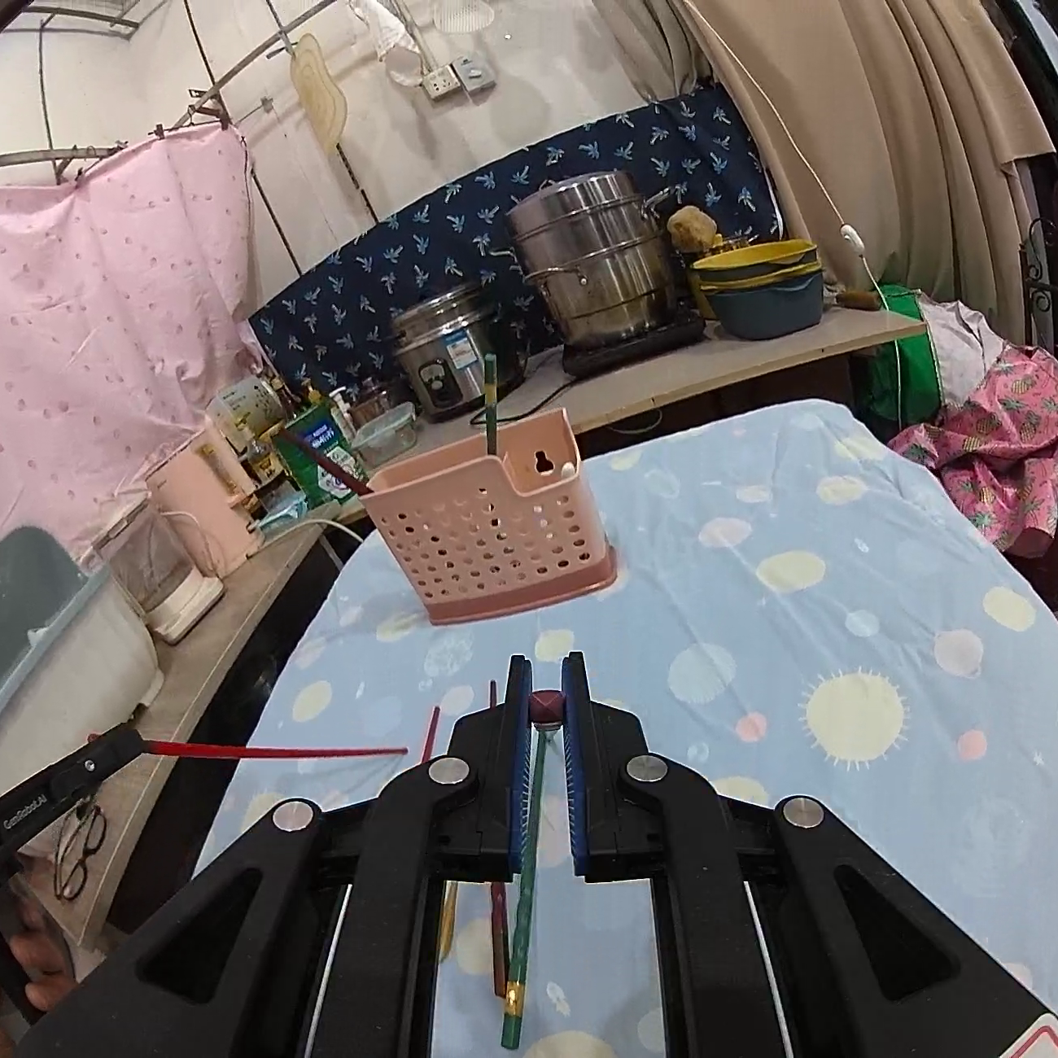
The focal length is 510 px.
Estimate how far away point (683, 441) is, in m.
0.601
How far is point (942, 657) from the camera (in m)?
0.235
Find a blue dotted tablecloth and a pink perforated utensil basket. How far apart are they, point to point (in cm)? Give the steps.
Blue dotted tablecloth: pixel (831, 587), depth ≈ 32.2 cm
Pink perforated utensil basket: pixel (497, 530), depth ≈ 40.8 cm
Offset in the image plane ≈ 24.8 cm
Depth offset = 40.8 − 32.2 = 8.6 cm
Straight-line distance = √(offset in the image plane² + depth offset²) = √(24.8² + 8.6²) = 26.2 cm
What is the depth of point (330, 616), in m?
0.567
